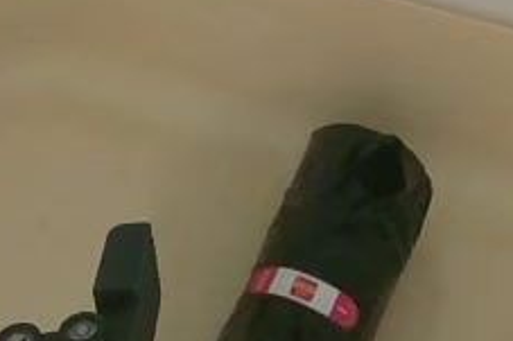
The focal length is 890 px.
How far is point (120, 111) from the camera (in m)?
0.370
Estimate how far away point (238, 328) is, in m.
0.274
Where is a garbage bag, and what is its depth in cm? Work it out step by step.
Position in the image: (317, 294)
Opposite edges: (248, 282), (371, 339)
Span in pixels = √((371 − 248)² + (339 − 282)²) = 136 px
Actual span ≈ 4.3 cm
Depth = focal length × actual span ÷ span in pixels = 890 × 4.3 ÷ 136 = 28.1 cm
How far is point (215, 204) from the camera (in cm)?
34.7
